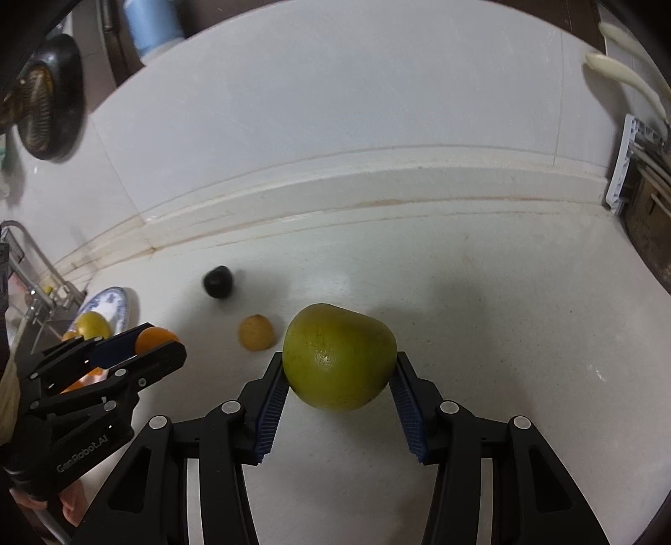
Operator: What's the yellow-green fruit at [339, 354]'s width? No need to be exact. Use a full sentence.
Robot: The span of the yellow-green fruit at [339, 354] from edge to edge is 4 centimeters.
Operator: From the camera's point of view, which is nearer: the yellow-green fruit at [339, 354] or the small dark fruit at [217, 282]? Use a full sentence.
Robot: Weighing the yellow-green fruit at [339, 354] against the small dark fruit at [217, 282] for camera distance, the nearer is the yellow-green fruit.
